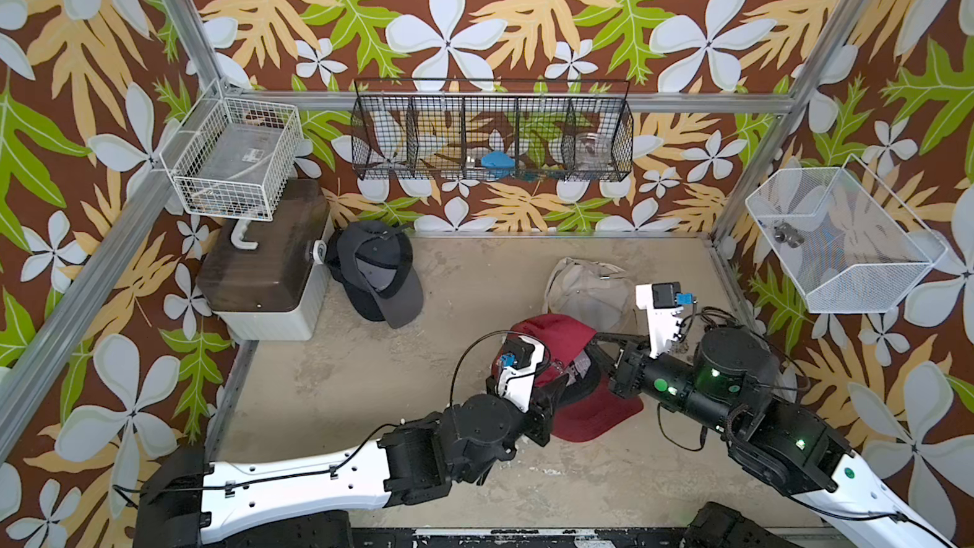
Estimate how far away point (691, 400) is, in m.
0.515
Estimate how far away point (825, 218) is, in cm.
88.5
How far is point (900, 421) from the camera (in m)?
0.721
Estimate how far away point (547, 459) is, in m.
0.865
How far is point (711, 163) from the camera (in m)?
1.101
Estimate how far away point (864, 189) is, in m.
0.783
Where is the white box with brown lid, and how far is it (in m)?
(260, 278), 0.935 m
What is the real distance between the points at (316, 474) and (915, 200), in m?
0.927
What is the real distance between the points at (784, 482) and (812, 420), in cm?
7.0
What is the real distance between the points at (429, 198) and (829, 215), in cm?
87.1
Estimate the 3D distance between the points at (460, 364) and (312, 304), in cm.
64.6
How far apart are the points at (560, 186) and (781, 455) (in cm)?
82.4
